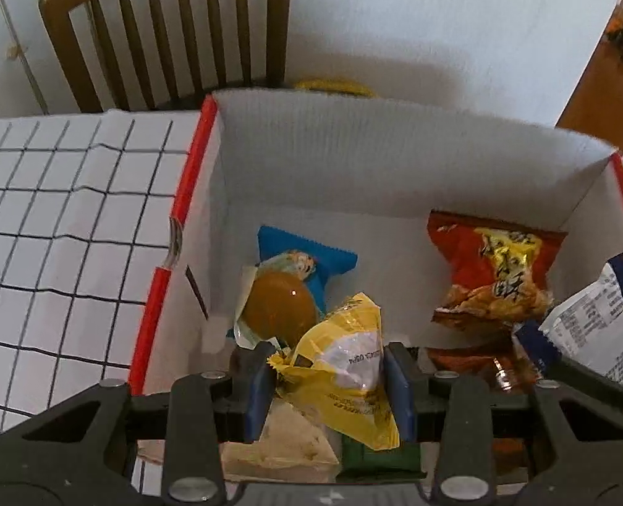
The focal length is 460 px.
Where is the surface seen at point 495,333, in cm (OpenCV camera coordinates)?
(11.7, 5.2, 27.7)

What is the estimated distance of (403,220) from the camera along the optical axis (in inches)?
13.87

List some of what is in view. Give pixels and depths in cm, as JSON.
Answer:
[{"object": "blue packet", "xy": [316, 258], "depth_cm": 29.8}, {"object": "yellow snack bag", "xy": [340, 363], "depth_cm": 12.8}, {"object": "side cabinet", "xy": [29, 0], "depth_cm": 63.3}, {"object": "wooden chair", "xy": [173, 16], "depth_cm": 76.5}, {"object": "red-edged cardboard box", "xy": [396, 152], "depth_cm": 29.7}, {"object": "red chip bag", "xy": [494, 263], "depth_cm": 27.9}]

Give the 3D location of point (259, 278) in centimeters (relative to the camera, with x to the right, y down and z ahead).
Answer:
(-2.8, 1.4, 25.2)

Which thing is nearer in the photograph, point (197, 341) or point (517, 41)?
point (197, 341)

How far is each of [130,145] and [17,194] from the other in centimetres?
11.6

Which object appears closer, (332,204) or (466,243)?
(466,243)

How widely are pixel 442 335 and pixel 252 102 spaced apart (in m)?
0.199

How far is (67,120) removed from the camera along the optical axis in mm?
403

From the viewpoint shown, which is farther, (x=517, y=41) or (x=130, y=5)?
(x=517, y=41)

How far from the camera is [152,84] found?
2.772 ft

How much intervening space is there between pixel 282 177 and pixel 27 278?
21.7cm

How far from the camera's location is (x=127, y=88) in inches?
32.27

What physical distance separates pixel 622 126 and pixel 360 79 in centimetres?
131.5

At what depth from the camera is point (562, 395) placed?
0.281 ft

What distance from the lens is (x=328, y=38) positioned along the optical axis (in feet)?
3.358

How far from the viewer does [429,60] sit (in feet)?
3.522

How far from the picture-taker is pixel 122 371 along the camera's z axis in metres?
0.287
